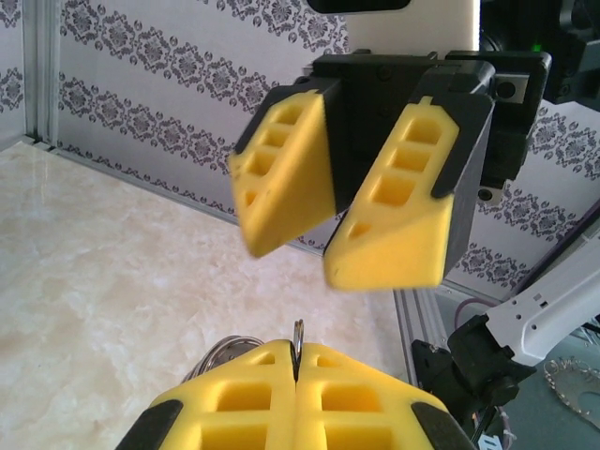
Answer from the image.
Does the camera see pixel (519, 45) from a shorter distance than pixel (160, 382)?
yes

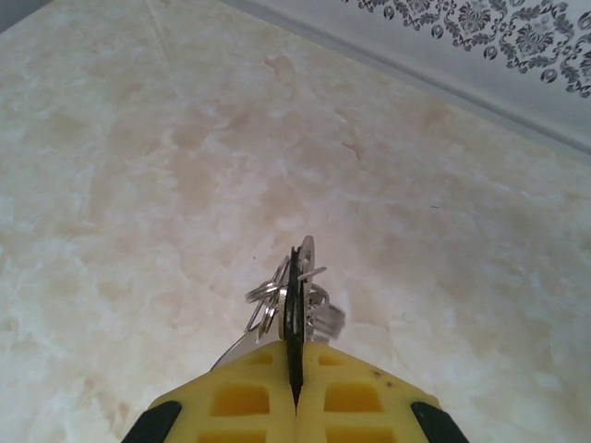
Does the camera see pixel (18, 26) from a shorter distance than pixel (449, 168)?
no

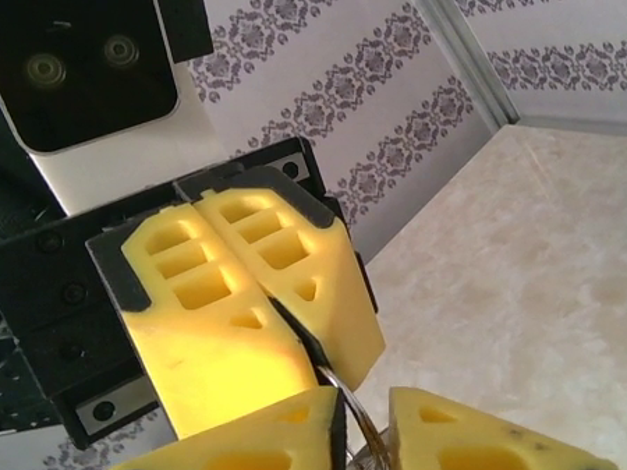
Does the camera see pixel (617, 440) from a shorter distance than pixel (576, 71)?
yes

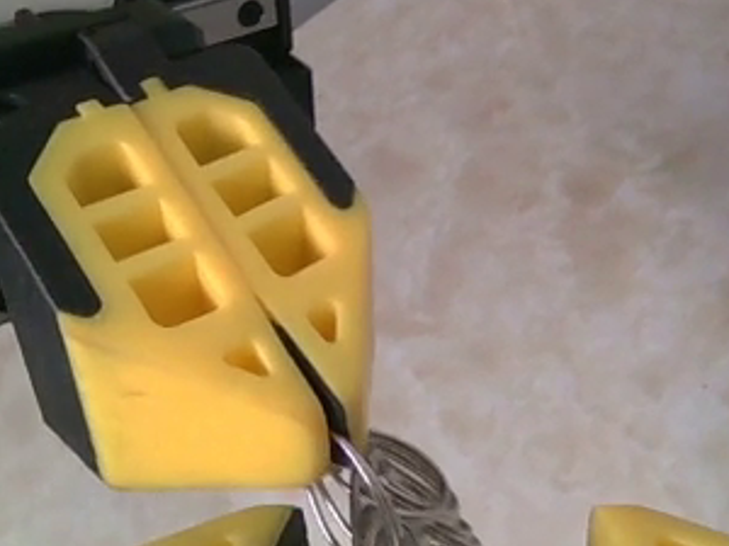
Does the camera see pixel (8, 86) from a shorter distance than pixel (516, 377)?
yes

